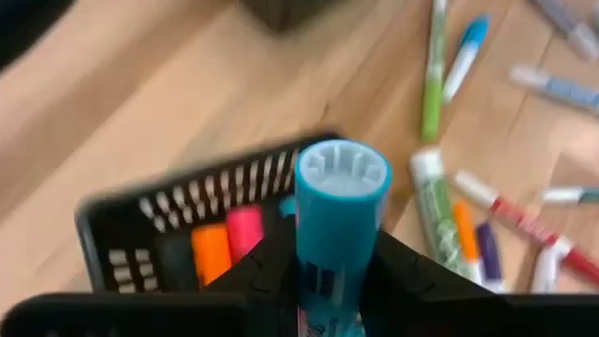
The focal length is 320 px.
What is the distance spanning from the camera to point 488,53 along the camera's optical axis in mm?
261

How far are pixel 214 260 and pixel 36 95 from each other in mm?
138

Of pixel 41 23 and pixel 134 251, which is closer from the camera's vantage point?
pixel 134 251

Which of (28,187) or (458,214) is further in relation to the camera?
(458,214)

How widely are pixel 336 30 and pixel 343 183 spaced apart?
0.657 ft

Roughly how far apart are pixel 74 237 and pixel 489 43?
0.323m

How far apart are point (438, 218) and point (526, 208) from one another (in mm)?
85

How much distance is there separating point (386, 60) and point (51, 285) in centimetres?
24.4

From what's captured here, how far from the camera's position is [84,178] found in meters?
0.168

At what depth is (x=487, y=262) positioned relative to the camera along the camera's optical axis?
194 millimetres

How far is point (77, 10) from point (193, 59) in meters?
0.076

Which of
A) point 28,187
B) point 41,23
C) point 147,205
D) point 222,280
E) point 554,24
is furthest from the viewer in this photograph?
point 554,24

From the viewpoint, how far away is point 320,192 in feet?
0.202

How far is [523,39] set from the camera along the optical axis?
276mm

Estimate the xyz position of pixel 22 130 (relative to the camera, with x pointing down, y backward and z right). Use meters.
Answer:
(-0.021, -0.168, -0.149)

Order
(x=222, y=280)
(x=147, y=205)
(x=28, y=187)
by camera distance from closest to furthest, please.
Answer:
1. (x=222, y=280)
2. (x=147, y=205)
3. (x=28, y=187)

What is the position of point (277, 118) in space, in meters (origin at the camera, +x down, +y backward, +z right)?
(-0.032, -0.203, -0.014)

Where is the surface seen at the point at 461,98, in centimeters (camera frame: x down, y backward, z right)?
(-5.2, -24.1, 12.2)

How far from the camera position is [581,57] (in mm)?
285

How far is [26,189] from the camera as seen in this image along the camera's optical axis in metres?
0.160

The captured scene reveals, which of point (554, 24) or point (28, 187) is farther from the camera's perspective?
point (554, 24)

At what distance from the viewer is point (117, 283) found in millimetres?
121

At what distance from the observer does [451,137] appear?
228 mm
